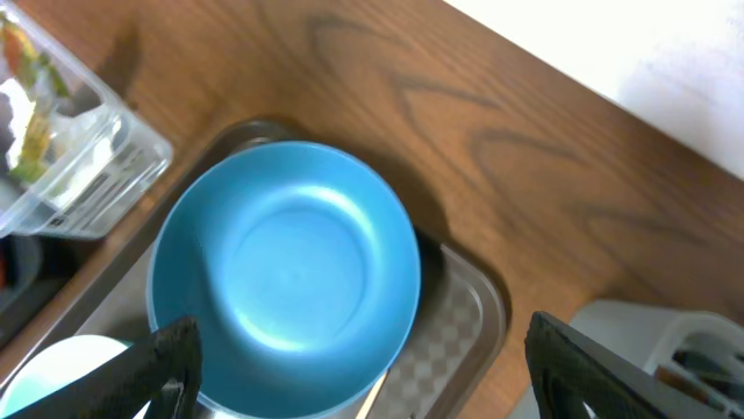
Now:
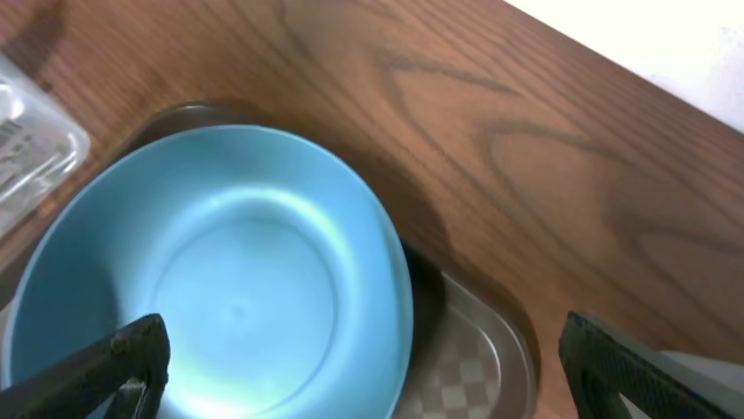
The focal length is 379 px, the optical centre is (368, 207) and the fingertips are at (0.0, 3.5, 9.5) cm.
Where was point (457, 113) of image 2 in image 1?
[453, 124]
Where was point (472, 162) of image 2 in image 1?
[465, 162]
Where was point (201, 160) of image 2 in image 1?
[265, 168]
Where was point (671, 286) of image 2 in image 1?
[609, 255]
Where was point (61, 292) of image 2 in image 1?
[174, 264]
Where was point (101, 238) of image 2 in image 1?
[196, 225]
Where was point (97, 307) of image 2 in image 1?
[194, 276]
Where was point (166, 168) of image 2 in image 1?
[241, 175]
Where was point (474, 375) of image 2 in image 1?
[464, 318]
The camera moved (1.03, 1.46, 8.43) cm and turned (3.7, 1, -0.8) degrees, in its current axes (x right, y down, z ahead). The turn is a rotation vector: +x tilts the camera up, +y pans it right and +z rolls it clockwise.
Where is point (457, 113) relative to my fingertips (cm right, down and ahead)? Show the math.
Match in image 1: (453, 124)
Lens distortion: small
Corrected for the turn = (453, 124) rotated by (-3.7, -1, 0.8) degrees = (446, 151)
Parallax in y = 151 - 113 = 38 px
Pixels from centre = 151 - 207 = -56 px
Depth = (focal length * move down - pixels from centre * move ahead) / parallax = (379 * 1.46 - (-56) * 8.43) / 38 = (553.34 - (-472.08)) / 38 = 1025.42 / 38 = 27.0 cm
Right of the camera = (x - centre x) * depth / focal length = (457 - 368) * 27.0 / 379 = 6.3 cm
Down from the camera = (y - centre y) * depth / focal length = (113 - 207) * 27.0 / 379 = -6.7 cm
Offset = (right, down, depth) - fingertips = (6.3, -6.7, 27.0) - (0.0, 3.5, 9.5) = (6.3, -10.2, 17.5) cm
If I closed now, would that point be between the fingertips? no
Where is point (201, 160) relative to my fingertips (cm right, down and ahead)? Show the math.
Match in image 1: (265, 168)
Lens distortion: small
Corrected for the turn = (265, 168) rotated by (-3.7, -1, 0.8) degrees = (259, 191)
Parallax in x = 259 - 201 = 58 px
Pixels from centre = 259 - 368 = -109 px
Depth = (focal length * move right - pixels from centre * move ahead) / parallax = (379 * 1.03 - (-109) * 8.43) / 58 = (390.37 - (-918.87)) / 58 = 1309.24 / 58 = 22.6 cm
Right of the camera = (x - centre x) * depth / focal length = (201 - 368) * 22.6 / 379 = -10.0 cm
Down from the camera = (y - centre y) * depth / focal length = (160 - 207) * 22.6 / 379 = -2.8 cm
Offset = (right, down, depth) - fingertips = (-10.0, -2.8, 22.6) - (0.0, 3.5, 9.5) = (-10.0, -6.3, 13.1) cm
If I closed now, would that point be between the fingertips? no
